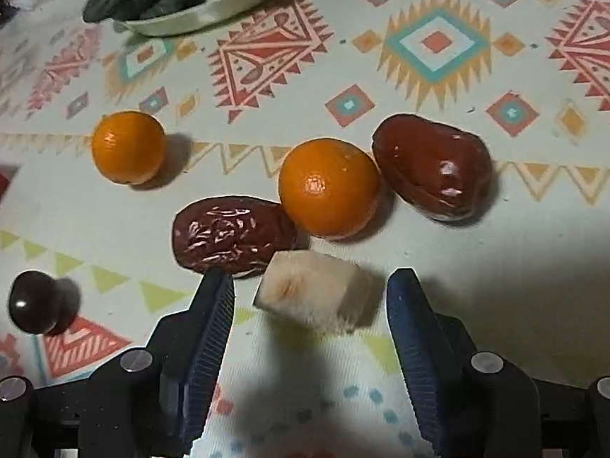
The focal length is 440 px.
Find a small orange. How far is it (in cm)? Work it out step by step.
Location: (327, 182)
Edges: (279, 177), (379, 198)
Span in pixels = √((379 − 279)² + (198 − 177)²) = 102 px
Actual span ≈ 3.3 cm
Distance = focal length × actual span / span in pixels = 440 × 3.3 / 102 = 14.2 cm
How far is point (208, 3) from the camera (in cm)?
26.6
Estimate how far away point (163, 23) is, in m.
0.25
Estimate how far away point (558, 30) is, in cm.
18.4
